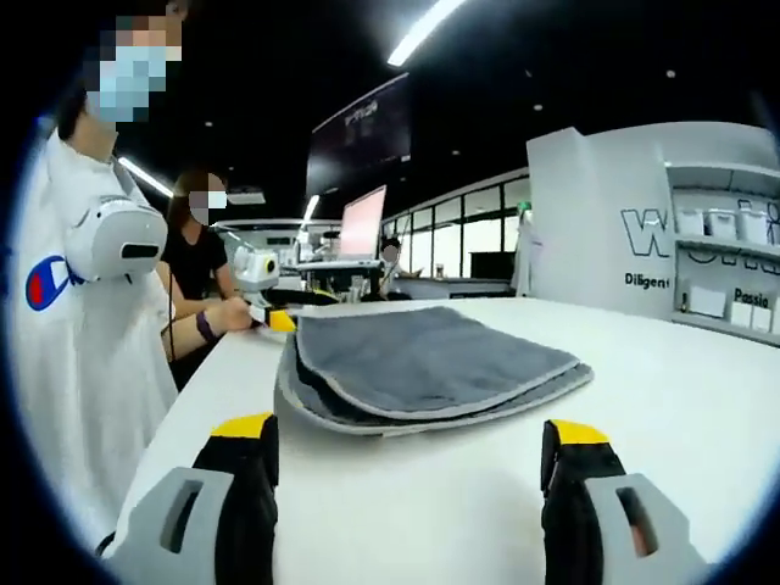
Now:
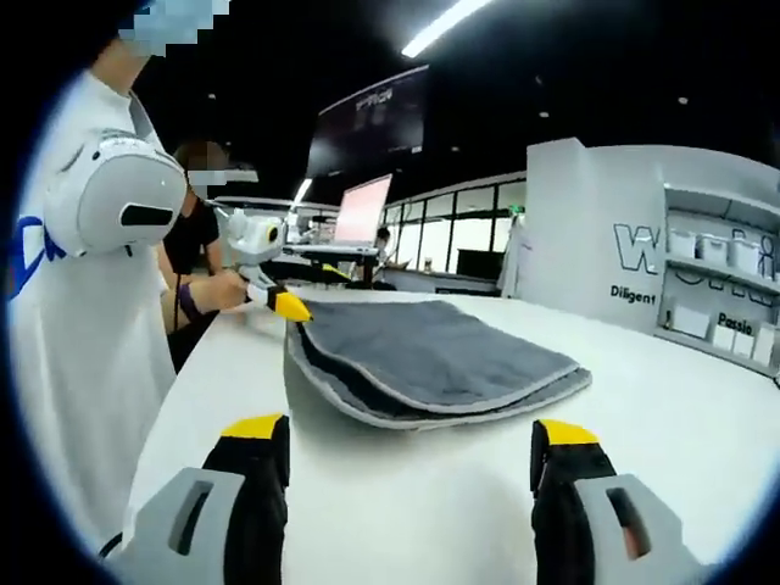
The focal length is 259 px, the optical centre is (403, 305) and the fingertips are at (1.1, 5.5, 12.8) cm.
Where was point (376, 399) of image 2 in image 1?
[339, 407]
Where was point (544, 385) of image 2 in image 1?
[534, 386]
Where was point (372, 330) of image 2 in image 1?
[361, 341]
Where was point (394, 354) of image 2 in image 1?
[379, 363]
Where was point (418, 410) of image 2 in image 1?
[379, 416]
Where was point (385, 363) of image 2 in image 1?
[365, 374]
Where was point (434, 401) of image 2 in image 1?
[397, 408]
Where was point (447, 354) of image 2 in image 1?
[435, 360]
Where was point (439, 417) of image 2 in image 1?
[401, 423]
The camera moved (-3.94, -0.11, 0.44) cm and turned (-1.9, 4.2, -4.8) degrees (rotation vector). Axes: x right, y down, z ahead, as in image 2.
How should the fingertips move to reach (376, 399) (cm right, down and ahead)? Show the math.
Same point in image 1: (339, 407)
Lens distortion: small
With the camera's turn undone = (339, 407) rotated by (1.9, -4.2, 4.8) degrees = (311, 393)
Shift in x = 311 - 376 = -65 px
Pixels from centre = 311 - 403 = -92 px
Depth = (focal length * move right - pixels from centre * move ahead) / shift = (259 * (-3.94) - (-92) * 0.44) / (-65) = (-1020.46 - (-40.48)) / (-65) = -979.98 / (-65) = 15.1 cm
Right of the camera: about -1.7 cm
Down from the camera: about 5.8 cm
Offset = (right, down, depth) - fingertips = (-1.7, 5.8, 15.1) - (1.1, 5.5, 12.8) = (-2.8, 0.3, 2.3) cm
Would closing now pinch that exact spot? no
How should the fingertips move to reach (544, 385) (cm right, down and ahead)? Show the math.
Same point in image 1: (534, 386)
Lens distortion: too large to triangulate
Depth by eye: about 21.8 cm
Right of the camera: about 13.7 cm
Down from the camera: about 7.9 cm
Offset = (right, down, depth) - fingertips = (13.7, 7.9, 21.8) - (1.1, 5.5, 12.8) = (12.6, 2.4, 9.0) cm
Would closing now pinch that exact spot? no
